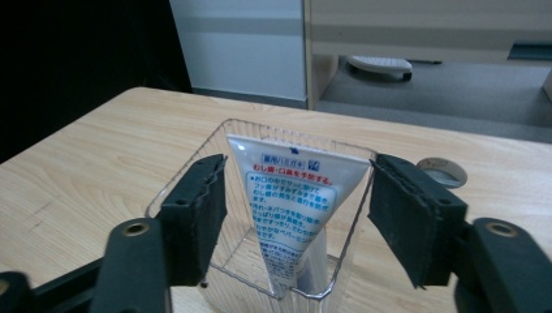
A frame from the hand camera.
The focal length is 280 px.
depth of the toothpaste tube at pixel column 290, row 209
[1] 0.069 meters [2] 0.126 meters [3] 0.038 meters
2
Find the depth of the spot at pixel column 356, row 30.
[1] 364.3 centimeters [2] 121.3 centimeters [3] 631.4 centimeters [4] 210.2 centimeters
2
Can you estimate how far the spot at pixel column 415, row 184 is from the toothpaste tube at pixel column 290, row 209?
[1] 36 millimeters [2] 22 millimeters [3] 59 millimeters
3
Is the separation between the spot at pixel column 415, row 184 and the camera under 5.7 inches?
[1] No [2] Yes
2
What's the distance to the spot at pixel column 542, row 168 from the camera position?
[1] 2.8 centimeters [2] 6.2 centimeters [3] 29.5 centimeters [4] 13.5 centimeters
3
